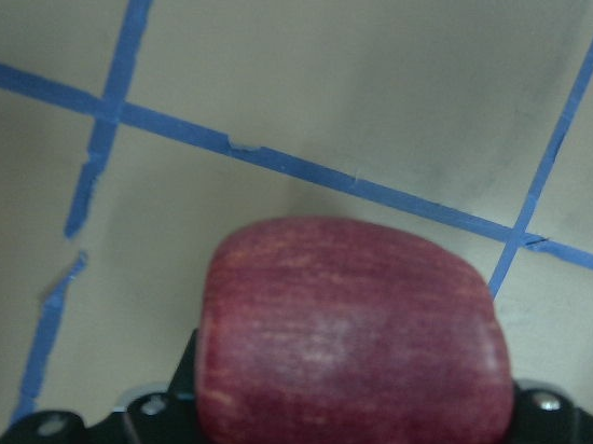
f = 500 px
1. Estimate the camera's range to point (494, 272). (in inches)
Point (494, 272) sits about 12.3 inches away.
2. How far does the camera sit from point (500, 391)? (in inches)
Maybe 4.4 inches.
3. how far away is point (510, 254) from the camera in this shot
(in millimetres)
It's 312 millimetres away.
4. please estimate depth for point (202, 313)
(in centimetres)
Close to 12.9 centimetres.
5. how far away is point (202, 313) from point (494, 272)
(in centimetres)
Around 23.4 centimetres.
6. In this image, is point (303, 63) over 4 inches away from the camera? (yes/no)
Yes
